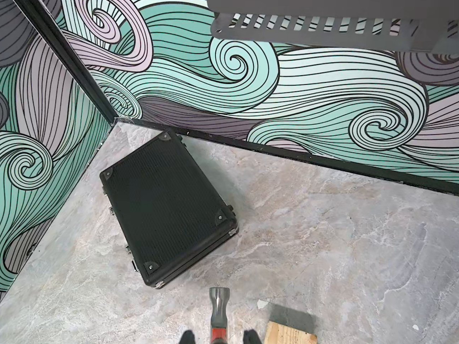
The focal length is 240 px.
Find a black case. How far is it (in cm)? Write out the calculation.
Pixel: (177, 220)
Endpoints: (124, 235), (205, 176)
Size in pixels = sqrt((205 - 124)^2 + (235 - 176)^2) = 100 px
Real size: about 20.6 cm
Depth = focal length * real size / size in pixels = 240 * 20.6 / 100 = 49.4 cm
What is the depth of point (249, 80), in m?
0.49
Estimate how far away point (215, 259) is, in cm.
50.2
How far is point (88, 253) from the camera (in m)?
0.56
